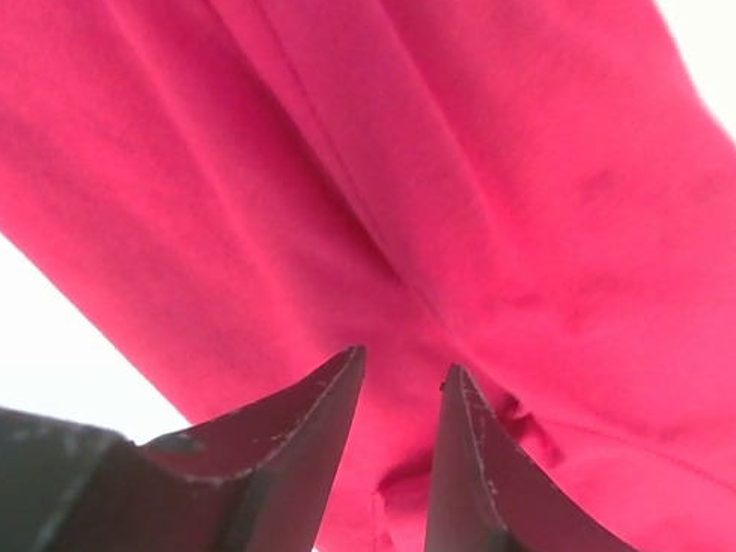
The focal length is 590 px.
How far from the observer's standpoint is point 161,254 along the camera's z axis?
17.7 centimetres

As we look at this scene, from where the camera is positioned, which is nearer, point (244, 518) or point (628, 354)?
point (244, 518)

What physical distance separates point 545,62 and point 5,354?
179mm

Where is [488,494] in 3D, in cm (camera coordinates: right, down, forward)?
(1.6, 2.8, 7.4)

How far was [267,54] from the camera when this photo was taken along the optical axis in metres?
0.165

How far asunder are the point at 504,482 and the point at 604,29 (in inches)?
5.43

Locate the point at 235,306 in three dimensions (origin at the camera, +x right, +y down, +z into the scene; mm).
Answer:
(-41, 9, 184)

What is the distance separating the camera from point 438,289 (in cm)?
18.3

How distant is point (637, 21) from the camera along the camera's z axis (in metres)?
0.163

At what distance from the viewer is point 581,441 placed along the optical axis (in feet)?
0.677

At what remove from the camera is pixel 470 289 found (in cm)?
18.4

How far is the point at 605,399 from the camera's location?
0.195m

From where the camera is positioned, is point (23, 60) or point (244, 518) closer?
point (244, 518)

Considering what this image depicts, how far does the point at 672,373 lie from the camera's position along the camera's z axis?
0.192 metres

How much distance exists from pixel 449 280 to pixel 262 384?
0.069 metres

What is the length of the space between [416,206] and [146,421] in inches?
4.55

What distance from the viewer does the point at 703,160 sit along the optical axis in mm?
173

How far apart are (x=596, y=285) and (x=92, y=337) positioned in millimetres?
159

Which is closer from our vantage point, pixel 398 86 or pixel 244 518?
pixel 244 518

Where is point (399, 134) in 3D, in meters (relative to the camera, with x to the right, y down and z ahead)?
(0.009, -0.041, 0.167)

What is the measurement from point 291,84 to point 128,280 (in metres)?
0.075
